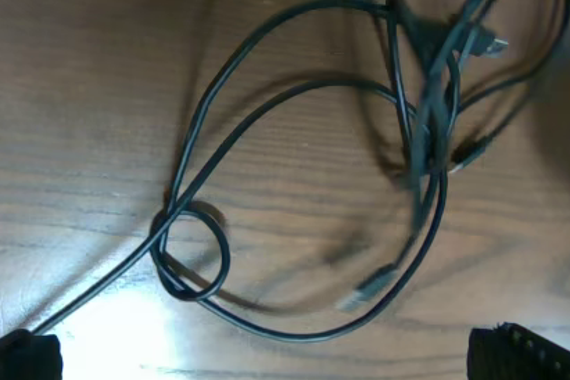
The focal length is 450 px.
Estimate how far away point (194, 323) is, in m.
0.24
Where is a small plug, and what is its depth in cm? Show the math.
Position in the image: (379, 279)
Edge pixels: (343, 310), (394, 267)
Size in pixels = √((394 - 343)² + (310 - 267)²) = 67 px
Actual size ≈ 4.1 cm
Distance from the camera = focal length × actual size / size in pixels = 450 × 4.1 / 67 = 27.5 cm
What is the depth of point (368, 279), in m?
0.27
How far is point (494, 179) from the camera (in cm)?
29.1
